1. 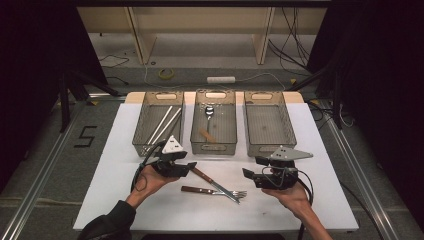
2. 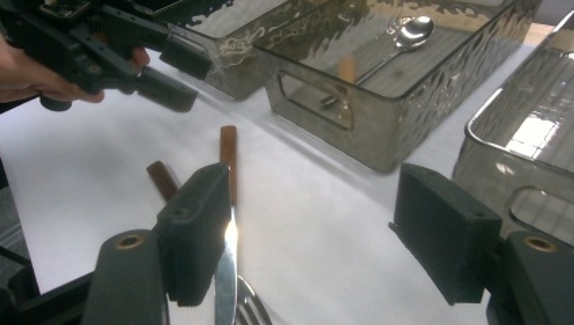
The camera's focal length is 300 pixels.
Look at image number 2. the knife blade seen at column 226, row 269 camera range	204 millimetres
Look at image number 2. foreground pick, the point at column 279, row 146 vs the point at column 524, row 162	the point at column 524, row 162
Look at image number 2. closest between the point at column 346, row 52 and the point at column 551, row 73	the point at column 551, row 73
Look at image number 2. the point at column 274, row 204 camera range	239 millimetres
